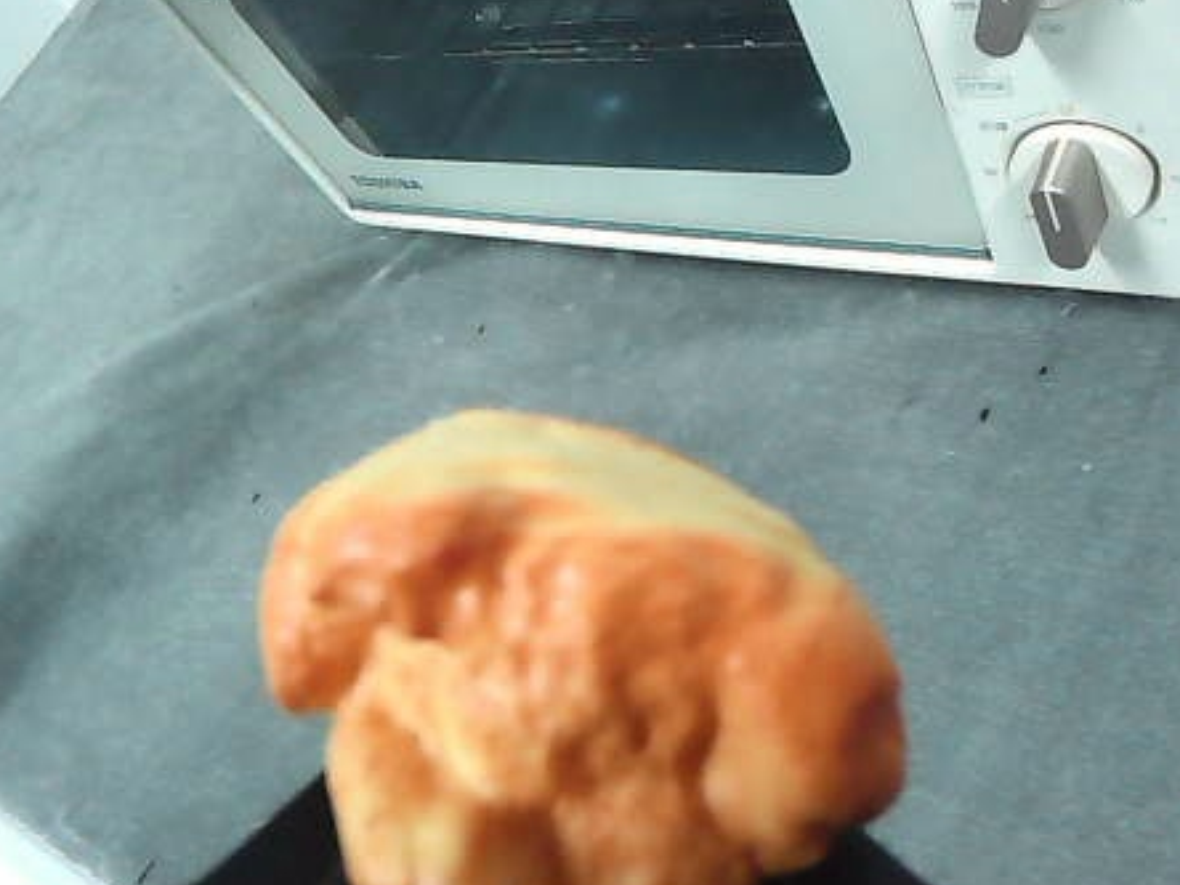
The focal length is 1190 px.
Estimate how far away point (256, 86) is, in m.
0.477
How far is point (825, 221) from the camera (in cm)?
39.0
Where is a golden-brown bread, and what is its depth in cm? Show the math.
Position in the image: (615, 702)
Edge pixels: (343, 850), (880, 632)
Size in the image = sqrt((880 - 343)**2 + (850 - 632)**2) = 580 px
Actual size ~ 4.1 cm
Depth = focal length * actual size / size in the image = 1190 * 4.1 / 580 = 8.4 cm
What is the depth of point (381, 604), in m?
0.083
